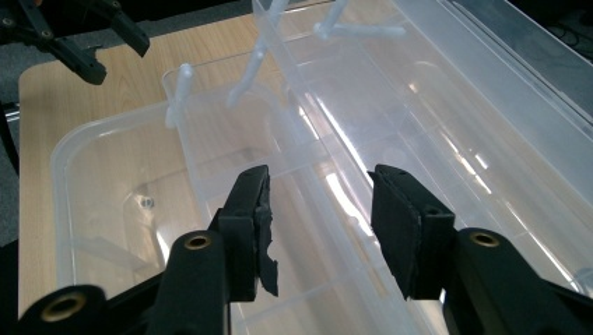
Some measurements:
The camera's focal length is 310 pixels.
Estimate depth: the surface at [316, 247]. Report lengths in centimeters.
31.3 cm
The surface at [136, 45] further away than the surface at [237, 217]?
Yes
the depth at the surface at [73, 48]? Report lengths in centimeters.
25.9 cm
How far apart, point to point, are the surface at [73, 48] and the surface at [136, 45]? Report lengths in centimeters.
6.5 cm
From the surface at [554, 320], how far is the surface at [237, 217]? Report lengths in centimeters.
6.1 cm
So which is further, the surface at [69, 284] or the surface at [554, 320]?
The surface at [69, 284]
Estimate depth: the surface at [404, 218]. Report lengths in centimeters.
7.7 cm
